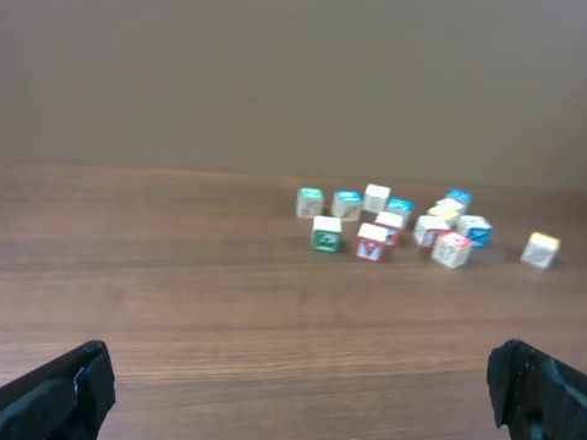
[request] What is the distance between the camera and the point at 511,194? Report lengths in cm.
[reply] 68.6
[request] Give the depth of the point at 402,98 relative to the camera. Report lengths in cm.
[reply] 59.4
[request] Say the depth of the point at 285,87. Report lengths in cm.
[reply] 56.7
